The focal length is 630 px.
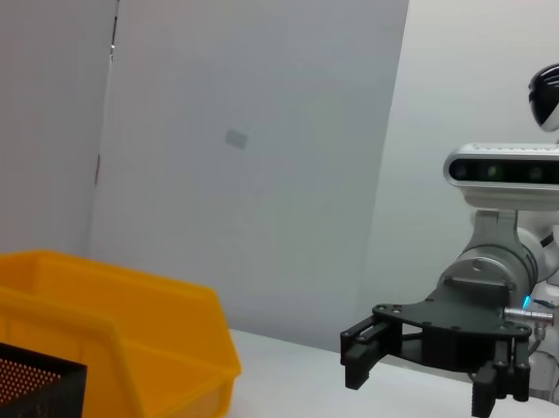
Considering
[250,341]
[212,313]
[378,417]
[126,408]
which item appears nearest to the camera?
[126,408]

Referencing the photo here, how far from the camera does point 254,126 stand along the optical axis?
2.833 feet

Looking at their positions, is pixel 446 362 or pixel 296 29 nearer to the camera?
pixel 446 362

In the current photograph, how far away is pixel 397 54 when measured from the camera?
2.729ft

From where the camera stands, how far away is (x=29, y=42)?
26.82 inches

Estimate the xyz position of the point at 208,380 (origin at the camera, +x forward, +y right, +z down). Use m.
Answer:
(0.472, -0.054, 0.129)

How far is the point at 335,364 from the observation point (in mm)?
753

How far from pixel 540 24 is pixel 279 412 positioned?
216.6 cm

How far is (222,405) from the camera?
1.612ft

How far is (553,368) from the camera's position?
1.75 metres

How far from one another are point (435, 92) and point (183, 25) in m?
1.68

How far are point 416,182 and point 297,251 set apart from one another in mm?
1623

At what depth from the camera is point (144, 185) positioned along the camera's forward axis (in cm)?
89.1

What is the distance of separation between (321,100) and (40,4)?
1.183 feet

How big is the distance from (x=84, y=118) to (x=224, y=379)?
0.49 metres

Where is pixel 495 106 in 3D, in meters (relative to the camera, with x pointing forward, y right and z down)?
(2.357, 0.794, -0.376)

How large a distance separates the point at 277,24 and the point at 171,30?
0.15m

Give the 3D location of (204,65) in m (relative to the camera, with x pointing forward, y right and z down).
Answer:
(0.871, -0.104, -0.198)

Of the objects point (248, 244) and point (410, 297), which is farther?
point (410, 297)

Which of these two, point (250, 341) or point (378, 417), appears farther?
point (250, 341)

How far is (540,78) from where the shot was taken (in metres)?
1.99

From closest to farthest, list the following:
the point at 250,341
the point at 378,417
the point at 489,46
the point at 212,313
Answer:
the point at 212,313 < the point at 378,417 < the point at 250,341 < the point at 489,46

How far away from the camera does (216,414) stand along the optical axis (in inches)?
19.03
